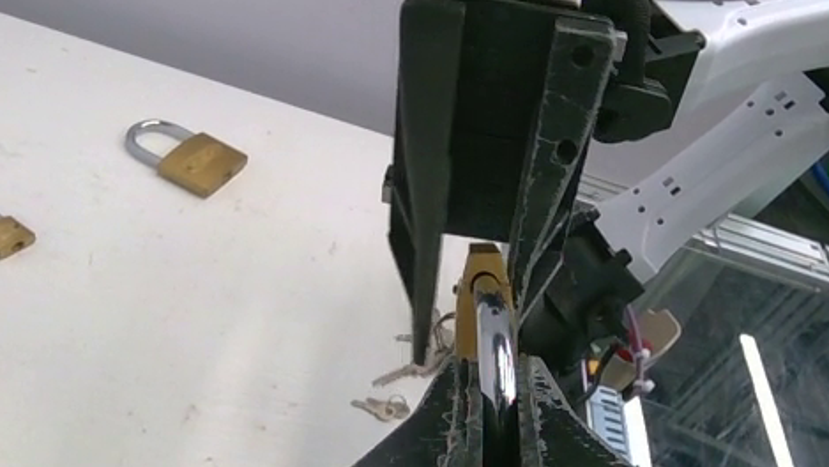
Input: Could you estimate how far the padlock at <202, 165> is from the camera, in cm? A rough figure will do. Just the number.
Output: 63
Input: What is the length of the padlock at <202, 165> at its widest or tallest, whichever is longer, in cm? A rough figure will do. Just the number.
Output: 11
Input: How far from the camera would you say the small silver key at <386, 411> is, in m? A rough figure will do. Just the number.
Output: 0.55
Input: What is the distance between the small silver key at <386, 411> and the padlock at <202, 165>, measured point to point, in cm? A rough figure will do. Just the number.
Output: 29
